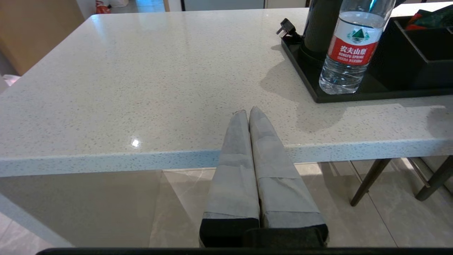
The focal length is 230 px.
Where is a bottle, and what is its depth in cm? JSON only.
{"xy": [363, 16], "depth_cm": 28.2}
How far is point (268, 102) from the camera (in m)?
0.36
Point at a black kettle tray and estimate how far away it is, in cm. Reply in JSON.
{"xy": [373, 90], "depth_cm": 37.8}
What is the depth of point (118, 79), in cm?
41.6
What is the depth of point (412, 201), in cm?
115.1
